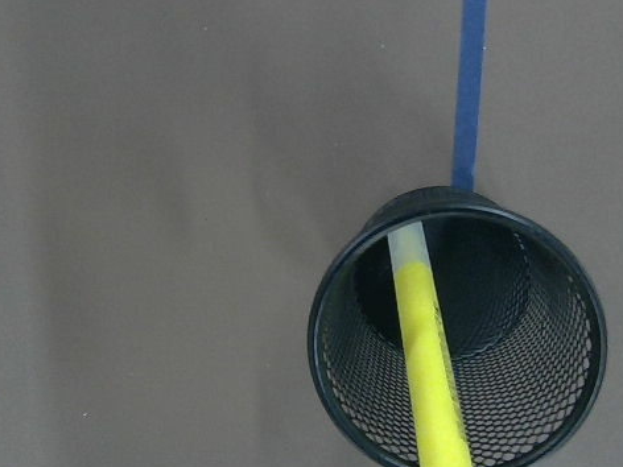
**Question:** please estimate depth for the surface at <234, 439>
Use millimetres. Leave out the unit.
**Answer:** 305

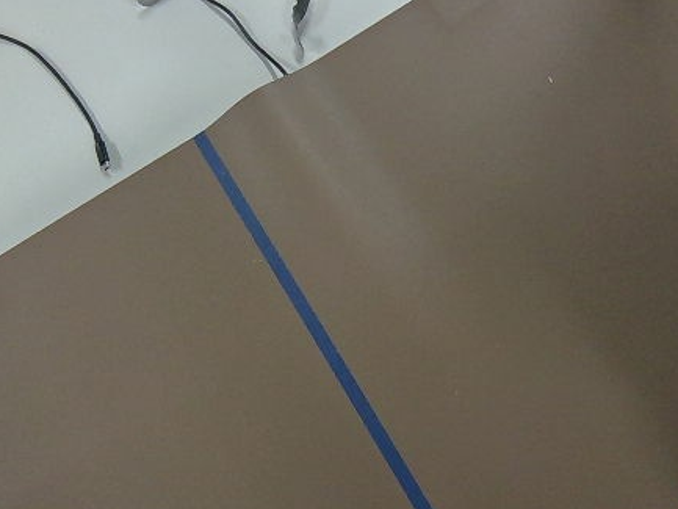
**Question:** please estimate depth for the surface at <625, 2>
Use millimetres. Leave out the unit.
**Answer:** 527

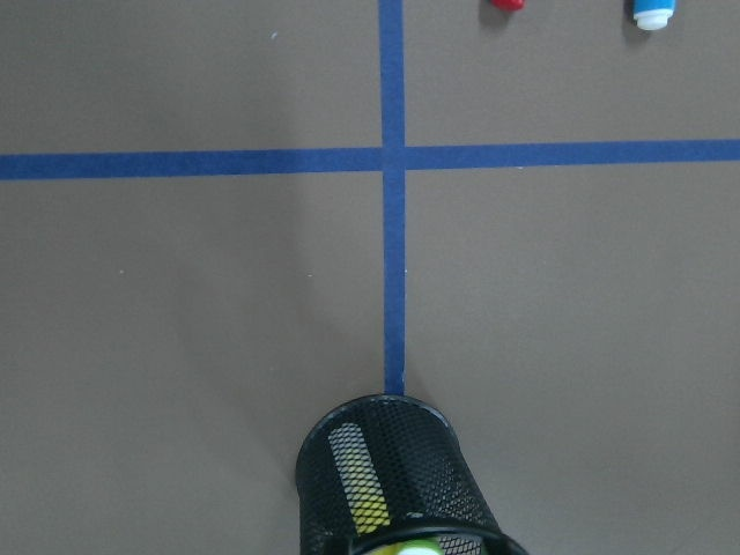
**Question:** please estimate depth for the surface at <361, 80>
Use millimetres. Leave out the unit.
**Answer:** 221

